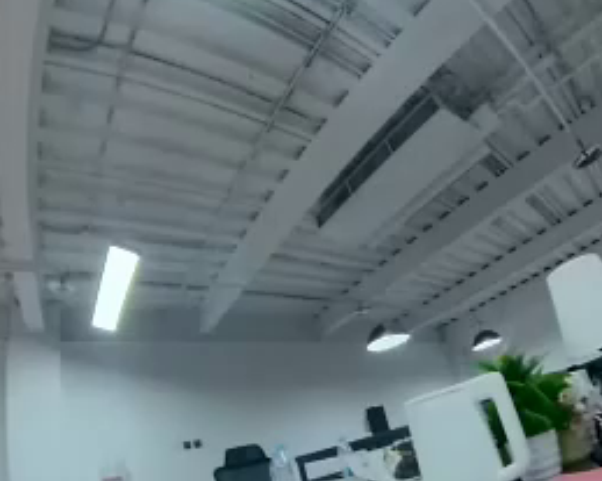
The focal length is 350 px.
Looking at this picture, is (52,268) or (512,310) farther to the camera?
(512,310)

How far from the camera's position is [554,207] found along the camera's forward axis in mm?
4110

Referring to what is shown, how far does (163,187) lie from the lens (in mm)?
2828

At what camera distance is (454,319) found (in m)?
5.129

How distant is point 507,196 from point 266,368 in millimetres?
3471

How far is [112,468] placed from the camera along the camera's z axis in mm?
2758

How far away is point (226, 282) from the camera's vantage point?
3674mm

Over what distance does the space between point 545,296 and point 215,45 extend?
507.7cm

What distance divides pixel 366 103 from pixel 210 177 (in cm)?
130.7

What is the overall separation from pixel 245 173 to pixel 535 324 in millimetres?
4472

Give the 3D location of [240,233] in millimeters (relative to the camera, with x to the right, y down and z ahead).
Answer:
(-582, -76, 3468)

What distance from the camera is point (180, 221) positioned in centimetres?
314.8

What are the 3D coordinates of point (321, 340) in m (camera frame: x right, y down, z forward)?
(0.300, 1.434, 4.950)

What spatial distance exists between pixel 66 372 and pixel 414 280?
444.5cm

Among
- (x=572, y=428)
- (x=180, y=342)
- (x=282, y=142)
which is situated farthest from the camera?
(x=180, y=342)

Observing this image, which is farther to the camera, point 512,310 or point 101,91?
point 512,310

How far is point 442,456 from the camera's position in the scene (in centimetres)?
48.3

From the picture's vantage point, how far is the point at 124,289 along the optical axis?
2553 millimetres

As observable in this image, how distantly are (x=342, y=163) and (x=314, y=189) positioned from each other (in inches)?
12.12

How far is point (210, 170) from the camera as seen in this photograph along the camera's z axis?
2834mm

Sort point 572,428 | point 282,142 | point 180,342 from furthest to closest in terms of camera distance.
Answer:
point 180,342 > point 282,142 > point 572,428

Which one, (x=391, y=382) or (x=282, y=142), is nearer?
(x=282, y=142)

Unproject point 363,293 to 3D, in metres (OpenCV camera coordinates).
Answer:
(0.823, 0.681, 4.546)
